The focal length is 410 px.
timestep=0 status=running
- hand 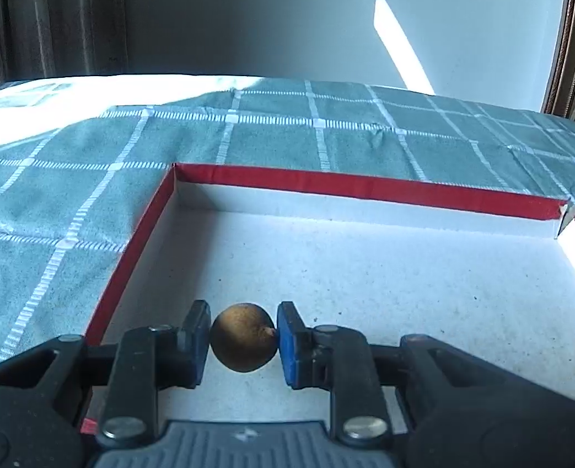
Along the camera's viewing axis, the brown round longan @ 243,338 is 12.5 centimeters out.
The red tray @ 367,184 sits 27.7 centimeters from the camera.
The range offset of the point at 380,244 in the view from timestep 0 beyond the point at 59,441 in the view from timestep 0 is 21.6 centimeters.
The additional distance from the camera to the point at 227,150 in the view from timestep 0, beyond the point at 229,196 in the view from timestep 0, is 8.1 centimeters.
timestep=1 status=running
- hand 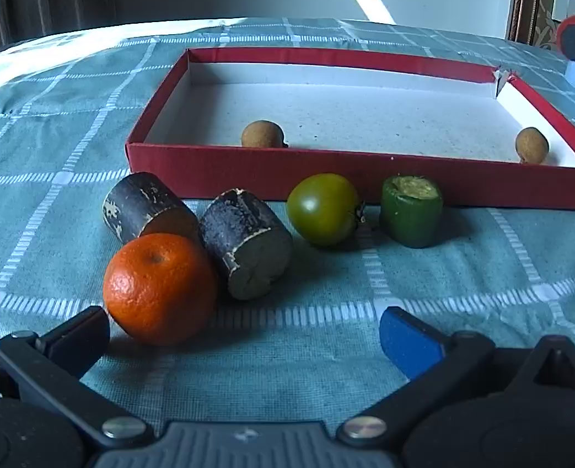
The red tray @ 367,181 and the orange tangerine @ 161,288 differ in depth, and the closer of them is the orange tangerine.
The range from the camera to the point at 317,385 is 14.0 centimeters.
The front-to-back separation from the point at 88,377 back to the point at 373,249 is 6.7 centimeters.
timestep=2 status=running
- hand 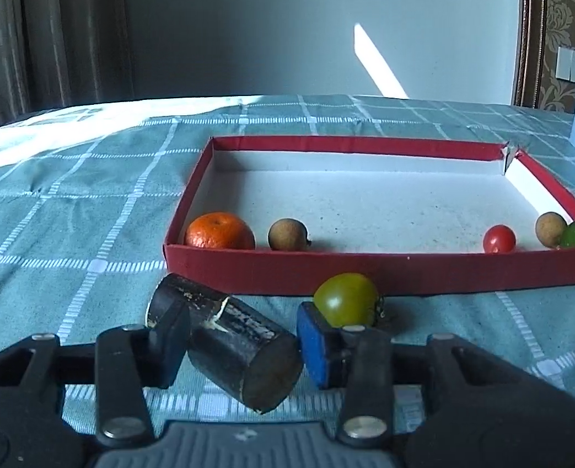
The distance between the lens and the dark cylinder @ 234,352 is 13.4 centimeters.
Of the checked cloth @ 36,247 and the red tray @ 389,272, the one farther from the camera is the checked cloth.
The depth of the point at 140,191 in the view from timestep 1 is 17.3 centimeters.
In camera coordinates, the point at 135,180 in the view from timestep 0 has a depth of 30.4 centimeters.
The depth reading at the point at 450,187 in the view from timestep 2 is 37.2 centimeters.
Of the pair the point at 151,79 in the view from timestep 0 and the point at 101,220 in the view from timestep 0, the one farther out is the point at 151,79 in the view from timestep 0.
